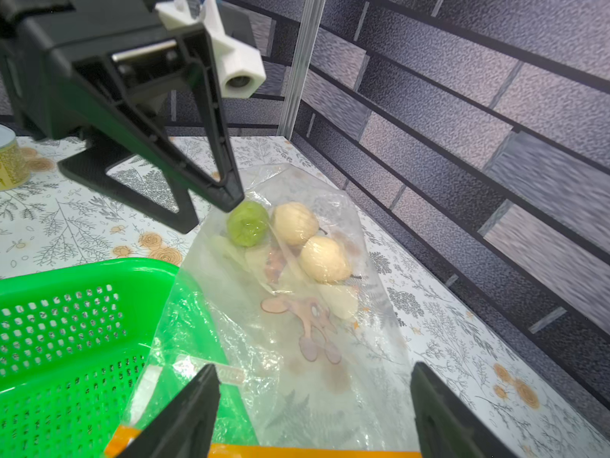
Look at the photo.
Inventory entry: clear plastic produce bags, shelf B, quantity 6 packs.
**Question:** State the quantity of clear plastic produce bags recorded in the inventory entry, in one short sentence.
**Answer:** The entry records 6 packs.

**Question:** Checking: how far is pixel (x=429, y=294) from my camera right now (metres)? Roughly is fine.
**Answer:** Looks like 0.51 meters.

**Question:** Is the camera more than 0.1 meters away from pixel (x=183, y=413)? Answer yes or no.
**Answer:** No

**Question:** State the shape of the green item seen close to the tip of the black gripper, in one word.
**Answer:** Round

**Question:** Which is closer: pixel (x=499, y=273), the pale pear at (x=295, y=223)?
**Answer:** The pale pear at (x=295, y=223), it seems.

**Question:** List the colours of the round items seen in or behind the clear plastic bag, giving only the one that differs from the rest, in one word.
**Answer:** Green

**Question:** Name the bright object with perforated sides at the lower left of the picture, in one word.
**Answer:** Basket

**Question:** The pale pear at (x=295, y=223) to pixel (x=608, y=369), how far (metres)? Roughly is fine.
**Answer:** Around 0.57 meters, point to point.

